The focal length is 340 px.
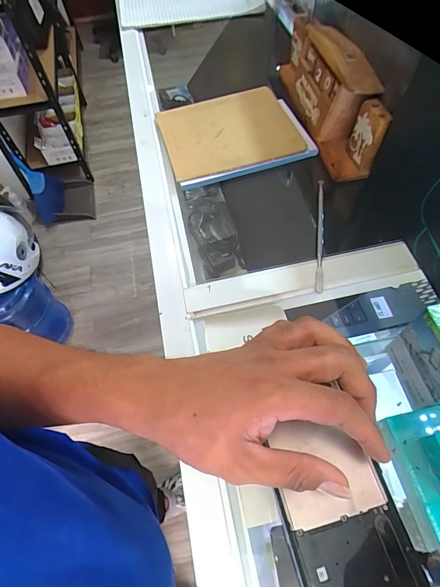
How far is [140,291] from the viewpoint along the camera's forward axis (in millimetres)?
1494

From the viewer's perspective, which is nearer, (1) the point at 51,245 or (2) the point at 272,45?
(2) the point at 272,45

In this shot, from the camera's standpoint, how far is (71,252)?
164.0 cm

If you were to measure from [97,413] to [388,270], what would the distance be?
0.902ft

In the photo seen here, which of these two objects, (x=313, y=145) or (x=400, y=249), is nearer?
(x=400, y=249)

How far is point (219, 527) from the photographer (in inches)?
10.05

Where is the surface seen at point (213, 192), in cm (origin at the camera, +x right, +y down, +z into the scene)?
(-1.4, -20.3, 67.9)

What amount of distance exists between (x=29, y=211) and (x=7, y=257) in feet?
2.36

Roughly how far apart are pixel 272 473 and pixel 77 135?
1.96m

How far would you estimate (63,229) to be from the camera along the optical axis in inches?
66.02

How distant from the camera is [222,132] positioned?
411mm

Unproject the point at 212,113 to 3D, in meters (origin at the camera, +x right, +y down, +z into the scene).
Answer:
(-0.010, -0.231, 0.435)

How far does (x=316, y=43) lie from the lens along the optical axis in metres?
0.39

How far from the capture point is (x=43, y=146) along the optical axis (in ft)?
5.30

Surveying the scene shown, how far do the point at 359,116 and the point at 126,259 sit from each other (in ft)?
4.42

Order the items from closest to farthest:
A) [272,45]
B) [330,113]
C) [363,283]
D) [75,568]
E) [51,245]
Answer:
1. [75,568]
2. [363,283]
3. [330,113]
4. [272,45]
5. [51,245]

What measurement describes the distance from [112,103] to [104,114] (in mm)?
155

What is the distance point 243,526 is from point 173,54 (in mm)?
2630

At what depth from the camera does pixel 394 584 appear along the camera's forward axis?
20.2cm

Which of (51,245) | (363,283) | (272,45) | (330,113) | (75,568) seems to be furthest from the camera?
(51,245)

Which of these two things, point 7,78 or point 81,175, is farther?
point 81,175

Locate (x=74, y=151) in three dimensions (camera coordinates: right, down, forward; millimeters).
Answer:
(-718, -700, 1670)

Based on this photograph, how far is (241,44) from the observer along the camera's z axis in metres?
0.73
